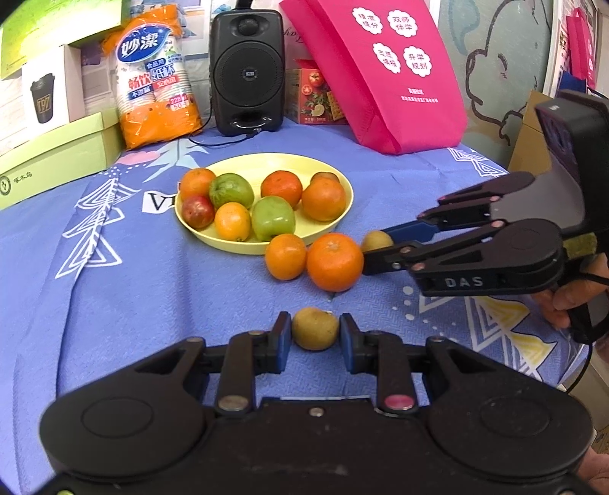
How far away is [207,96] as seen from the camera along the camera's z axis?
0.515 m

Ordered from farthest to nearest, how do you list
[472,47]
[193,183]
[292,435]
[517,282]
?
[472,47]
[193,183]
[517,282]
[292,435]

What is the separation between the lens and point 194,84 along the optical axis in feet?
1.599

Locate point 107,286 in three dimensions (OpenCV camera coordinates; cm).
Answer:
(-17.0, 2.9, 18.8)

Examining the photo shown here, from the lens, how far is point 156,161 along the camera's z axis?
38.0cm

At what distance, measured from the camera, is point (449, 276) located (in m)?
0.138

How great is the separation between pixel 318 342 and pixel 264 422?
9.8 centimetres

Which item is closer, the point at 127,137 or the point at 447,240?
the point at 447,240

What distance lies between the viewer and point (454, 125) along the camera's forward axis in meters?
0.524

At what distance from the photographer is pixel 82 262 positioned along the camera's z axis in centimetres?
20.4

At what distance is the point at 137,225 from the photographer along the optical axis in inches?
9.93

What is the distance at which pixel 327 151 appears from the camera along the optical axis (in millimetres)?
418

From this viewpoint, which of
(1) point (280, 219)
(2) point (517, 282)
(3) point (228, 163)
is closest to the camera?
(2) point (517, 282)

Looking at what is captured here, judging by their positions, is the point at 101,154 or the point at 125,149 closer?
the point at 101,154

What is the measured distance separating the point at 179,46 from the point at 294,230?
46.6 cm

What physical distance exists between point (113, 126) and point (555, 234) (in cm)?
58.0

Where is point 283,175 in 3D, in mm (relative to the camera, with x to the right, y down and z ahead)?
(-30, -75, 272)

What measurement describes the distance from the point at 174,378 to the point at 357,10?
634 mm

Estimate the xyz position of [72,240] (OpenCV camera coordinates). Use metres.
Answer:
(-0.264, -0.013, 0.227)

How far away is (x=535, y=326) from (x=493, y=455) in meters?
0.193

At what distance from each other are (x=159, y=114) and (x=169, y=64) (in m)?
0.099

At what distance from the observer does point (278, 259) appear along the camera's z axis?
0.199 meters

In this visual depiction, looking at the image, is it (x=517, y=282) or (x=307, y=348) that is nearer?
(x=517, y=282)
